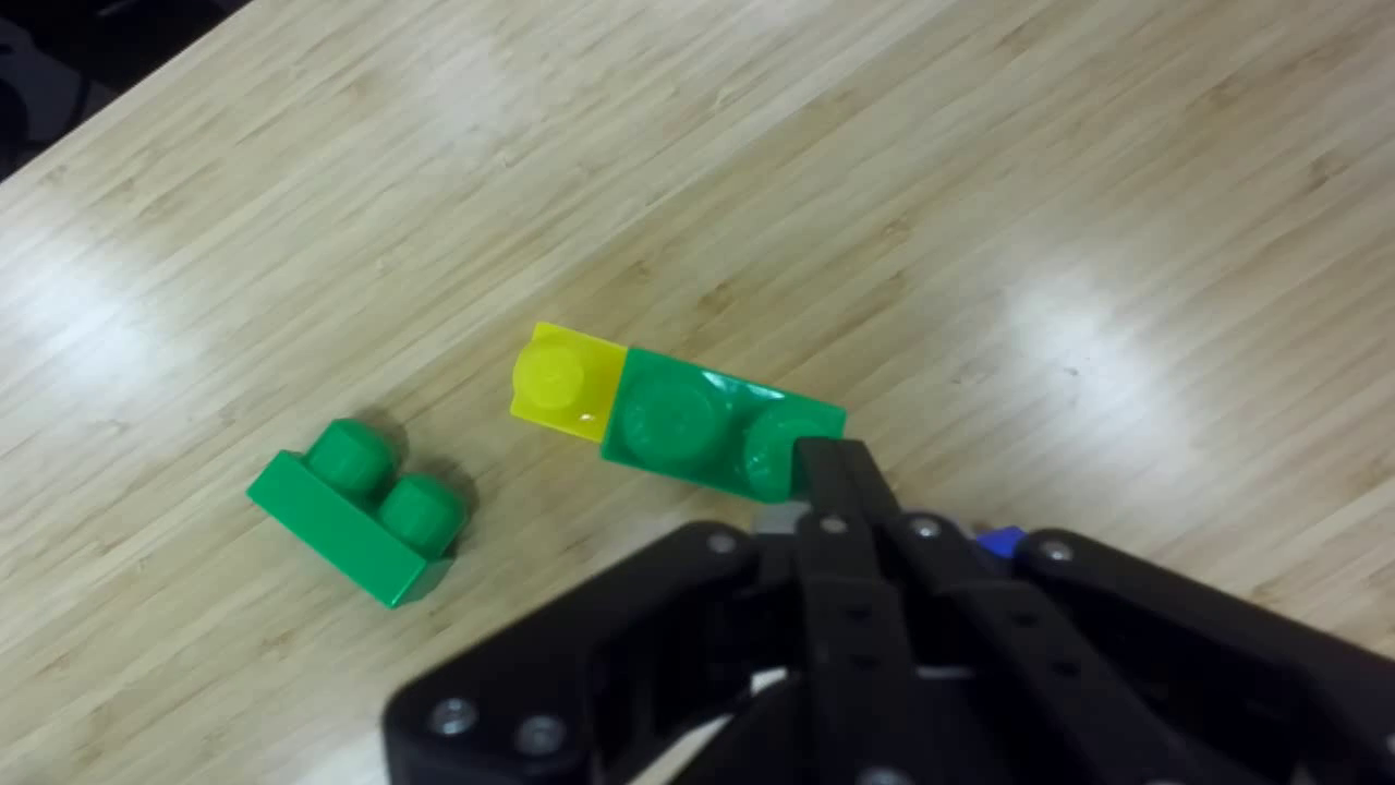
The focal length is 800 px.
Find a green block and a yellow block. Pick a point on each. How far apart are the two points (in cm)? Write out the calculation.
Green block: at (704, 426), depth ≈ 20.8 cm
Yellow block: at (569, 363), depth ≈ 23.4 cm
Gap across the image ≈ 4.3 cm
Depth gap = 23.4 − 20.8 = 2.6 cm
Distance = √(gap across the image² + depth gap²) = √(4.3² + 2.6²) = 5.0 cm
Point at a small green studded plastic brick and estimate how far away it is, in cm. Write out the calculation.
Position in the image: (379, 524)
Edge pixels: (299, 454), (445, 570)
Size in the image = √((445 − 299)² + (570 − 454)²) = 186 px
Actual size ≈ 6.2 cm
Distance from the camera = focal length × actual size ÷ size in the image = 800 × 6.2 ÷ 186 = 26.7 cm
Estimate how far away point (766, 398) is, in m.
0.22
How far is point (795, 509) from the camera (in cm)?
15.4
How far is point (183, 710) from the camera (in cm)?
29.4
